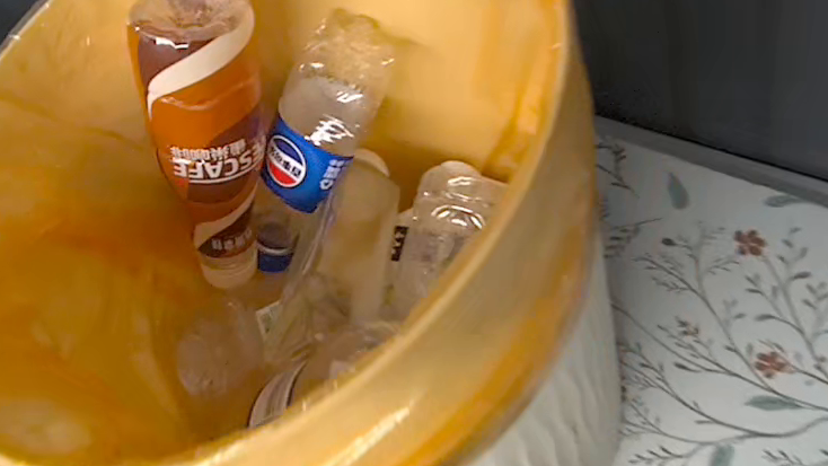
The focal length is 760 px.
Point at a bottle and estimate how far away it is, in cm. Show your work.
Pixel: (193, 23)
Opposite edges: (151, 140), (263, 128)
Apparent size = √((263 - 151)² + (140 - 128)²) = 113 px
Real size ≈ 5.4 cm
Distance = focal length · real size / apparent size = 760 · 5.4 / 113 = 36.3 cm
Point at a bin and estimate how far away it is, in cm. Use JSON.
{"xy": [449, 450], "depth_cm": 23.7}
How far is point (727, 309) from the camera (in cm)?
47.3
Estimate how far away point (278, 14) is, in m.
0.39
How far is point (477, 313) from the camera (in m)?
0.21
